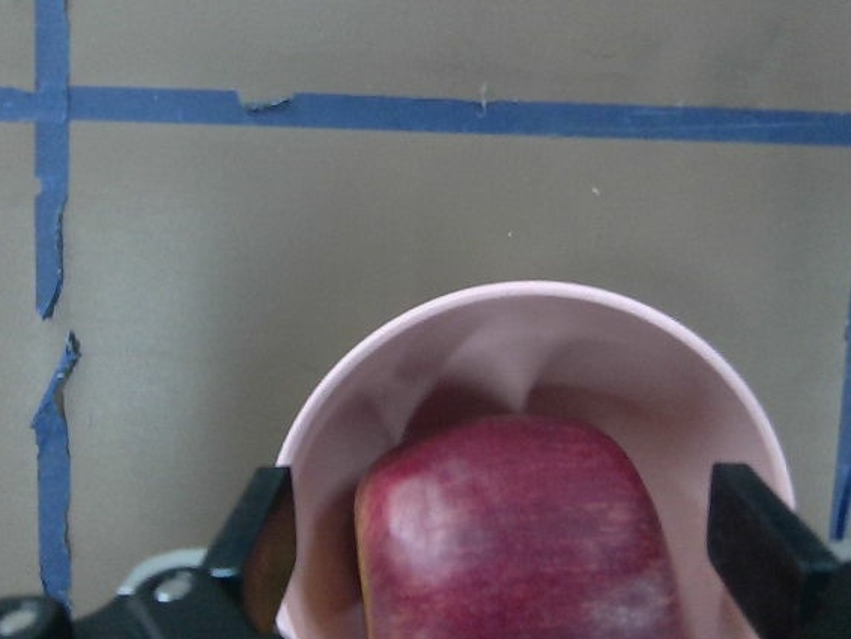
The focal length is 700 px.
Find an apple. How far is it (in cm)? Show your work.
Position in the image: (514, 561)
Edge pixels: (358, 550), (666, 550)
Size in pixels = 666 − 358 = 308 px
True size ≈ 6.9 cm
Depth = focal length × true size / size in pixels = 700 × 6.9 / 308 = 15.7 cm
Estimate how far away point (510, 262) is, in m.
0.208
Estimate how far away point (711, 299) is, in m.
0.209
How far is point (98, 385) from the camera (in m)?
0.211
